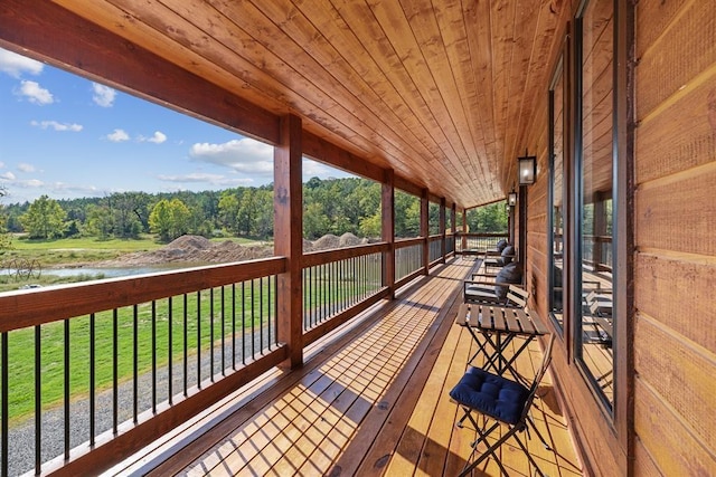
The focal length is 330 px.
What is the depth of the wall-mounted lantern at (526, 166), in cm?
369.9
